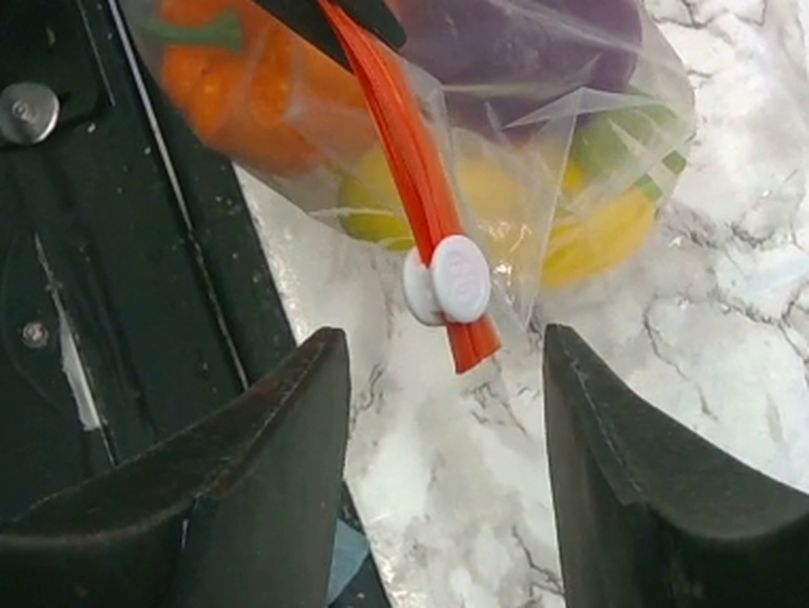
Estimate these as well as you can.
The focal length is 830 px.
The camera is separated from the food @ (536, 22) by 218 mm.
The distance separating the bag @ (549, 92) from the fingertips is 95 mm.
The left/right displacement of the food @ (536, 22) relative to the tool tip is 22 mm right.
